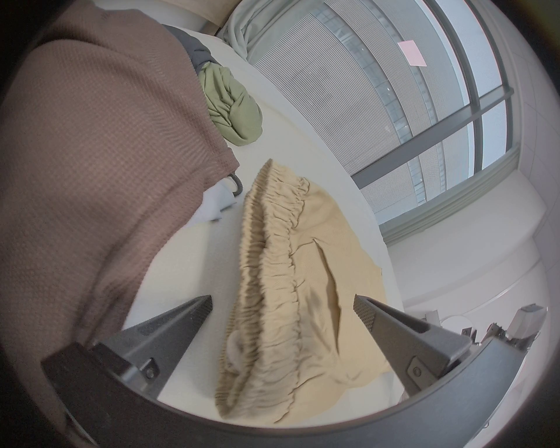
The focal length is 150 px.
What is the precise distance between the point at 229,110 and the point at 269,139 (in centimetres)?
9.8

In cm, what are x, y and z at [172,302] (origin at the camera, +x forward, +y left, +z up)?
(6.3, 5.6, -4.1)

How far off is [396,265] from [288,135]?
2.139m

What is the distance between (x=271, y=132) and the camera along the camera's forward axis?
25.3 centimetres

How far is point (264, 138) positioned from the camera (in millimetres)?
221

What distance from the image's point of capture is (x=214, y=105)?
133mm

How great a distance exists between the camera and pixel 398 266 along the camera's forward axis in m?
1.620

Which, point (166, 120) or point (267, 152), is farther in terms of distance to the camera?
point (267, 152)

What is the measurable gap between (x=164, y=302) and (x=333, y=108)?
1343 mm

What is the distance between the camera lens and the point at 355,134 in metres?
1.067

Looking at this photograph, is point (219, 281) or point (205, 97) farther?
point (205, 97)

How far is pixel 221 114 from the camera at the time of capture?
14.3 centimetres

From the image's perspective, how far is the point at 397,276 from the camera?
1577mm

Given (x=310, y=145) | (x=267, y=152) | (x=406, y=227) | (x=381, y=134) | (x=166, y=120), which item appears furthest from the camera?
(x=406, y=227)

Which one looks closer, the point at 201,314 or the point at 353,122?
the point at 201,314

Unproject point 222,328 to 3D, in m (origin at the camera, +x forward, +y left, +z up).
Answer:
(0.076, 0.034, -0.063)

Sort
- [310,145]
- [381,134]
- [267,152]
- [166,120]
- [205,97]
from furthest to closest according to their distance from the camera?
[381,134] > [310,145] > [267,152] > [205,97] > [166,120]

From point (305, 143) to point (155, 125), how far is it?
0.417 meters

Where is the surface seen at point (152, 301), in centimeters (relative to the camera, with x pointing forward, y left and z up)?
(5.6, 6.3, -3.8)

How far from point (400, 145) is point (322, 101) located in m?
0.828

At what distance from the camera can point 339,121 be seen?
3.305 feet

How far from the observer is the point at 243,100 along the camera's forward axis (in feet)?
0.490

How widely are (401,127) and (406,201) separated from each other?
0.849m
